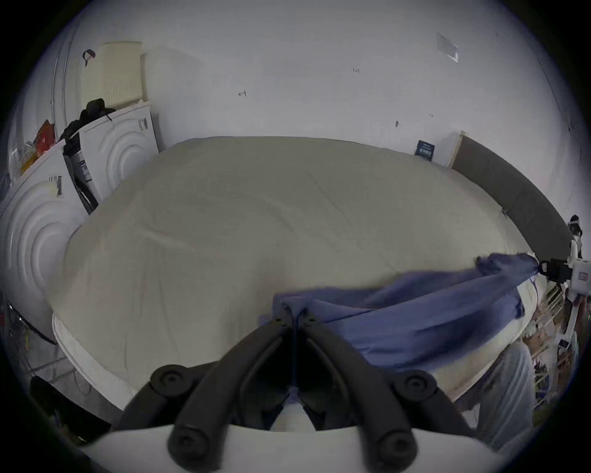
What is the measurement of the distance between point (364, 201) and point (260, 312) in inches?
13.79

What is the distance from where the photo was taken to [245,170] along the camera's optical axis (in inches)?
20.02

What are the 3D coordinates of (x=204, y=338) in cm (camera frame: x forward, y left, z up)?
(17.9, 11.7, -13.0)

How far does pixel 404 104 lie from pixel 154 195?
1385mm

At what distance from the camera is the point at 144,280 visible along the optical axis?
0.221 metres

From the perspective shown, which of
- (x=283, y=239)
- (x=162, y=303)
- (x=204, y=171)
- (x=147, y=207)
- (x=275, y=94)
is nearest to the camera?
(x=162, y=303)

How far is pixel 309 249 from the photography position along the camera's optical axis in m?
0.292

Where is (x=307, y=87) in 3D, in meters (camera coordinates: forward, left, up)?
(0.748, -0.063, 0.843)

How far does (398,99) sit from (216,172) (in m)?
1.143

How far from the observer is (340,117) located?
87.2 cm

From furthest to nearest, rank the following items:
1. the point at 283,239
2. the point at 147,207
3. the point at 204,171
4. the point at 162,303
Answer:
the point at 204,171, the point at 147,207, the point at 283,239, the point at 162,303

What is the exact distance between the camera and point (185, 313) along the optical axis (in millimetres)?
199

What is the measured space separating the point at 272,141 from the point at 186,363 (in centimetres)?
91.1

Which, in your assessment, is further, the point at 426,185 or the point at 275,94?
the point at 275,94

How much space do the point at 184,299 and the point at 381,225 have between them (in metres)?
0.393

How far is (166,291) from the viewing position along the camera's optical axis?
21.6 cm

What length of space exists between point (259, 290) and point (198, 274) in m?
0.104

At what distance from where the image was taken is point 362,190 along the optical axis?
0.454m

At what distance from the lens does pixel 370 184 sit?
488 mm

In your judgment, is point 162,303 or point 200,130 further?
point 200,130

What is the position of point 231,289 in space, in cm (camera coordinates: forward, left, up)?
(23.3, 9.4, -7.5)

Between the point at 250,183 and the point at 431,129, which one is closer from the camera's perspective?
the point at 250,183

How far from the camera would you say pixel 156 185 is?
45.0 cm
